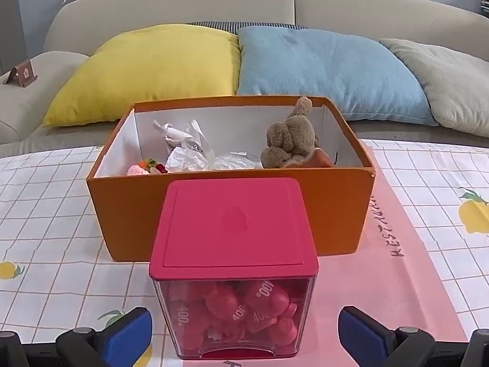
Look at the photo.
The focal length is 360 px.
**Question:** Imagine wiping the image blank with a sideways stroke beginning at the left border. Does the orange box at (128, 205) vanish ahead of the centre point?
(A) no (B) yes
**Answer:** (B) yes

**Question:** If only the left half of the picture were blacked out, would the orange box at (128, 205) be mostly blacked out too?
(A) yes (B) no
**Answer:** (A) yes

